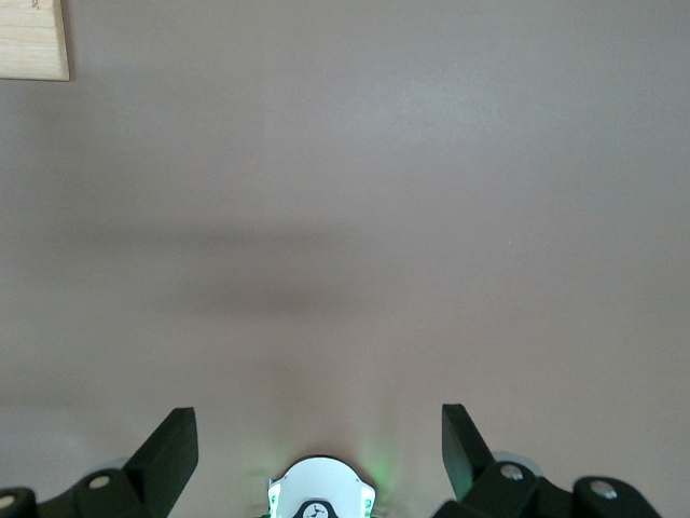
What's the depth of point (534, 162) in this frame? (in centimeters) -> 59.1 cm.
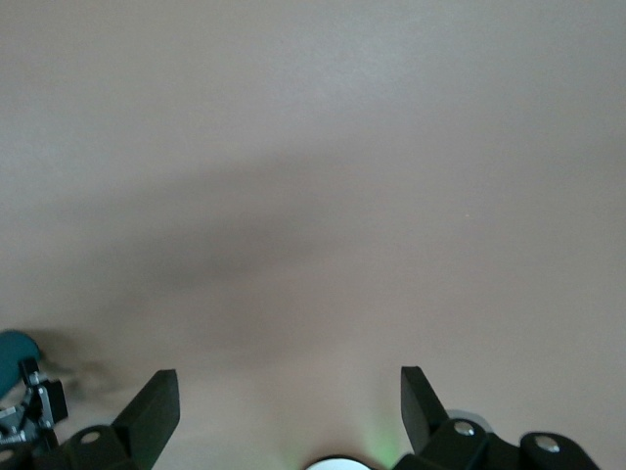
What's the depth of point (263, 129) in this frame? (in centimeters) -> 48.1 cm.
